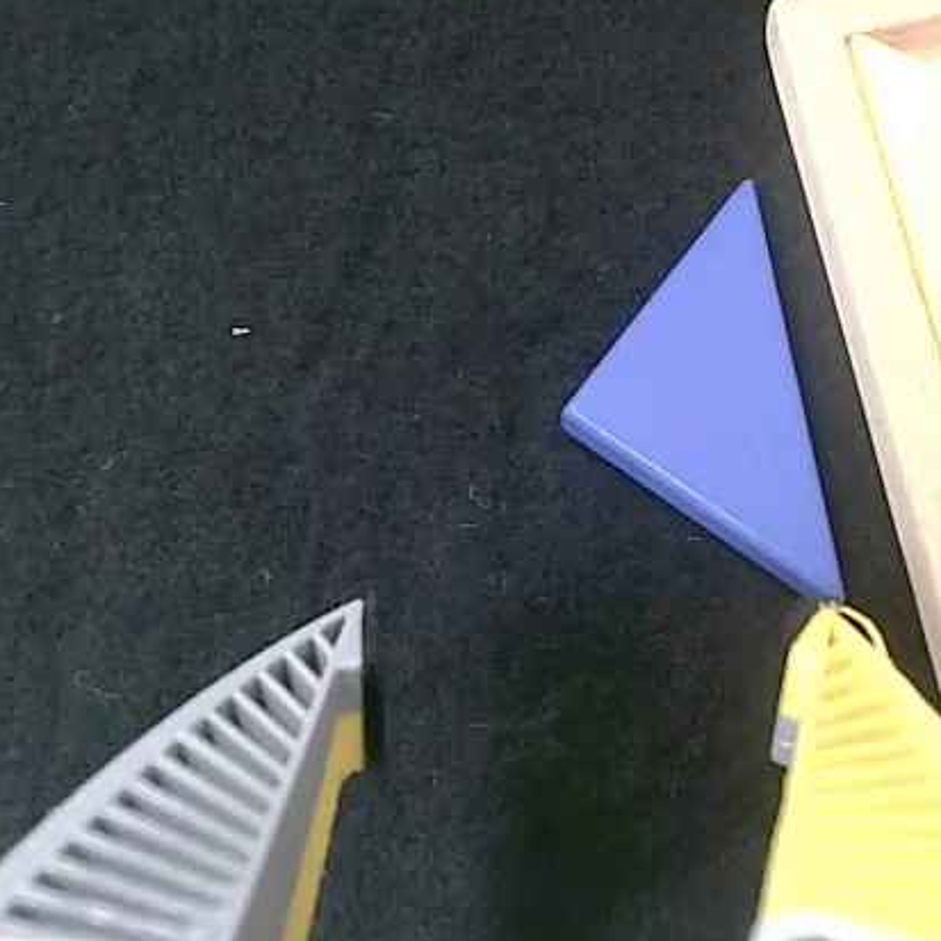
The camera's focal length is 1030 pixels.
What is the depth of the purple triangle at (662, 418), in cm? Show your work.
Actual span ≈ 3.3 cm
Edge pixels: (573, 438), (798, 388)
Span in the image = sqrt((798 - 573)^2 + (438 - 388)^2) = 230 px
Depth = focal length * actual span / span in the image = 1030 * 3.3 / 230 = 14.8 cm
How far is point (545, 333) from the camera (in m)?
0.163
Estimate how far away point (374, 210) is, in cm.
17.3
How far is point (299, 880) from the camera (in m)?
0.100
